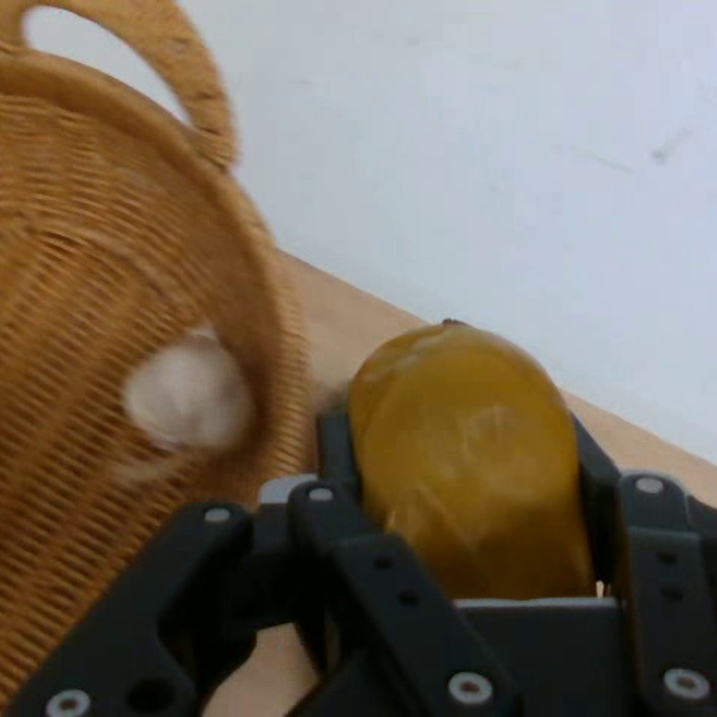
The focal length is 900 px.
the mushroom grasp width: 4.1 cm.
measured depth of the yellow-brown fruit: 15.8 cm.
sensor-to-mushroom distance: 32.0 cm.
